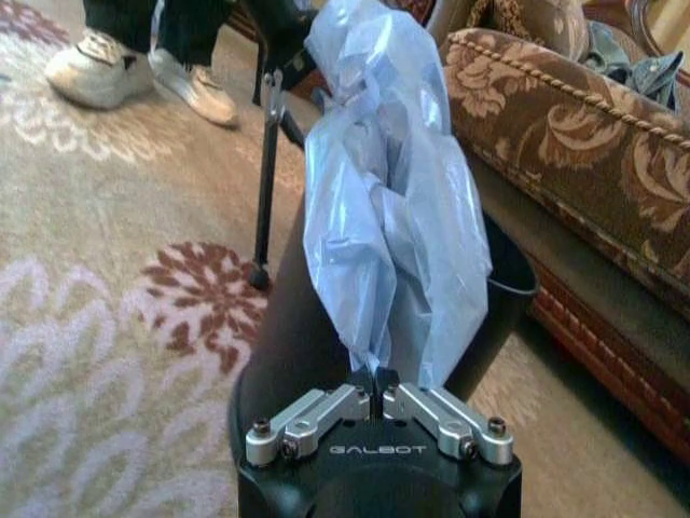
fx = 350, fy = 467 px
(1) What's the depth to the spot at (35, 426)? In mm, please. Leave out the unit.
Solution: 297
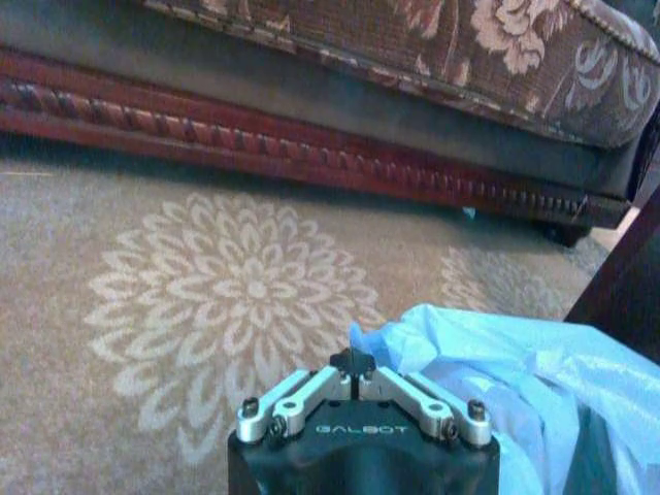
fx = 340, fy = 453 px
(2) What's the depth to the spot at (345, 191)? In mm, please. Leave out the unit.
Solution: 851
